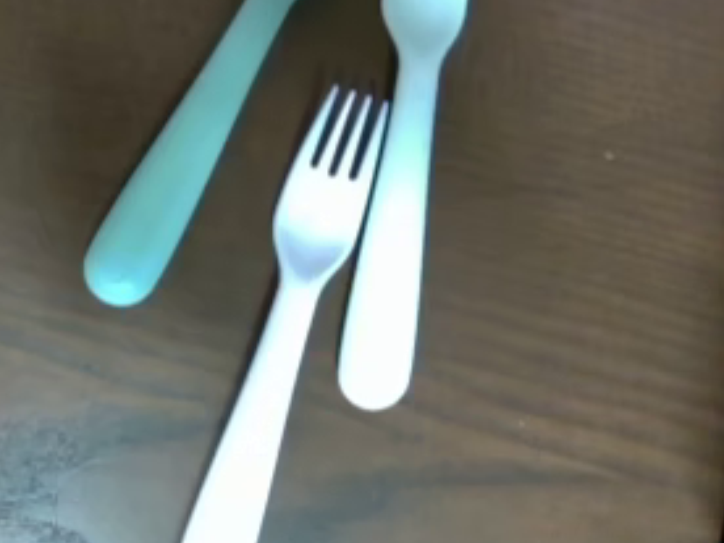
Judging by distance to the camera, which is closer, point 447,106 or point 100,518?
point 100,518

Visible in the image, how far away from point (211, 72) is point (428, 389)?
116 mm

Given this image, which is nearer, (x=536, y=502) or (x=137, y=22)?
(x=137, y=22)

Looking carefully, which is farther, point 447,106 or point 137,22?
point 447,106

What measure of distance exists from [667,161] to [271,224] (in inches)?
4.97

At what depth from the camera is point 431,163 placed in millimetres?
271

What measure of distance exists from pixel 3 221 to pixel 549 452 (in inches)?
7.17

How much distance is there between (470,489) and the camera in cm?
27.1

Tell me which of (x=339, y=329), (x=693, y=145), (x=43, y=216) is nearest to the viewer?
(x=43, y=216)

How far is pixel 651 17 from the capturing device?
0.949 ft

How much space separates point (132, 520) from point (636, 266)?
0.17m

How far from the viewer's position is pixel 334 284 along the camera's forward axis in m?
0.26

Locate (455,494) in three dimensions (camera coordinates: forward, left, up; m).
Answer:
(0.270, -0.028, -0.070)

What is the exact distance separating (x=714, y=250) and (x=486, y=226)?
0.07m

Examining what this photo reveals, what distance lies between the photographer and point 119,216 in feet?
0.80

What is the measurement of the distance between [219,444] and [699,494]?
0.508 feet

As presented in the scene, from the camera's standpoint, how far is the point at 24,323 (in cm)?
24.0

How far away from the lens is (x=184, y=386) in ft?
0.82

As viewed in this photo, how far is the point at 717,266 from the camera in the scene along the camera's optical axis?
29.2 cm

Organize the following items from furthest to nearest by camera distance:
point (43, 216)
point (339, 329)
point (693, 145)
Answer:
1. point (693, 145)
2. point (339, 329)
3. point (43, 216)

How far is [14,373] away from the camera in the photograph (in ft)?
0.78

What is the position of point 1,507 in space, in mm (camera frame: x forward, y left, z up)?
(237, 108, -70)

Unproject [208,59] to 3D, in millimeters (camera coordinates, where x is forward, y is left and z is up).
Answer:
(255, 46, 63)
